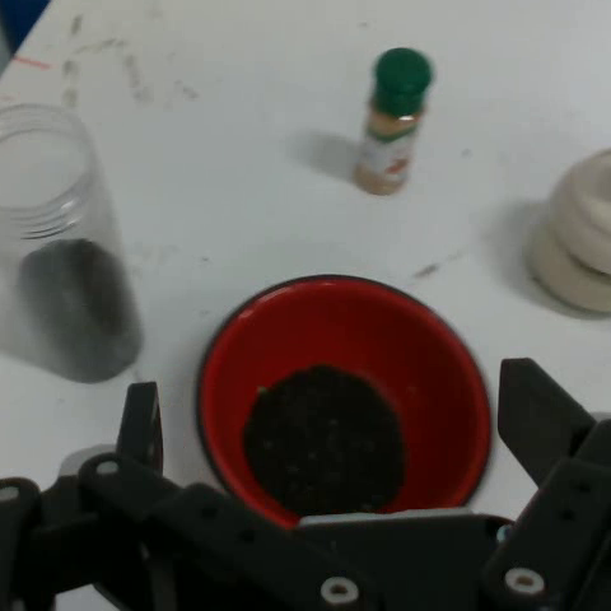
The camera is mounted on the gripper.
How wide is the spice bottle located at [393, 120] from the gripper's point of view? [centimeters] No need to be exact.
3 cm
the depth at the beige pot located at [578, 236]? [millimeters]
435 mm
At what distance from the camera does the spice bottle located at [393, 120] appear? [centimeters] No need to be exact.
47 cm
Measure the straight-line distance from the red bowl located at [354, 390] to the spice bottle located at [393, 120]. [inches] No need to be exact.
7 in
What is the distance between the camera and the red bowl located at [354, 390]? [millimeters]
454 mm
